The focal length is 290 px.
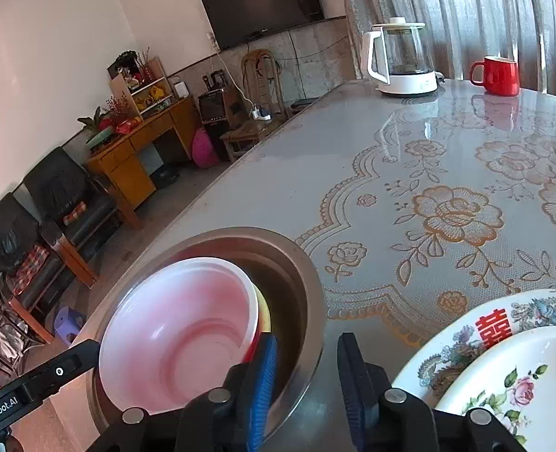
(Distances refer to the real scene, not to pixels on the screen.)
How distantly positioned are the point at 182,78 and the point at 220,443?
10.356ft

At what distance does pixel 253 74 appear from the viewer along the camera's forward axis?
212.3 centimetres

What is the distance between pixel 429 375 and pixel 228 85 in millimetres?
2622

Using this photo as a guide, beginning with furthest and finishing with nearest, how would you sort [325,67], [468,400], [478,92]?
[325,67], [478,92], [468,400]

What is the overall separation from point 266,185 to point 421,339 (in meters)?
0.27

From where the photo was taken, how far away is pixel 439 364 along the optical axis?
0.349 ft

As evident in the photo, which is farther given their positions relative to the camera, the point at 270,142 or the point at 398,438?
the point at 270,142

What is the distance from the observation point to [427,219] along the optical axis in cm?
23.5

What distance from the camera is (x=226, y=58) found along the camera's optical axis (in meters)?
2.18

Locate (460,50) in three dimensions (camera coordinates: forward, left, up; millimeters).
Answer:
(1193, -1004, 1078)

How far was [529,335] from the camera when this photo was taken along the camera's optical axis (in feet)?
0.30

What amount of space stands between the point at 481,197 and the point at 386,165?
124 millimetres

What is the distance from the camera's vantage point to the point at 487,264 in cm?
17.7

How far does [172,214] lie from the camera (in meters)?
2.30

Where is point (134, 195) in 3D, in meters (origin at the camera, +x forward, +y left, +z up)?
(2.432, 1.334, 0.313)

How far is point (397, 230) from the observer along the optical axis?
0.24m

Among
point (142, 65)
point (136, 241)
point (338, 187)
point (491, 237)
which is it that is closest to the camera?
point (491, 237)

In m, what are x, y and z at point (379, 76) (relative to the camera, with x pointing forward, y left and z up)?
(0.506, -0.197, 0.314)

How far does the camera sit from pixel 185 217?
38.2 cm

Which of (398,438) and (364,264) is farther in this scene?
(364,264)

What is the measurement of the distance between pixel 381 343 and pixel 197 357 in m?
0.12

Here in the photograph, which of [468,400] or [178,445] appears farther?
[468,400]

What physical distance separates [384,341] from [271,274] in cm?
8.5
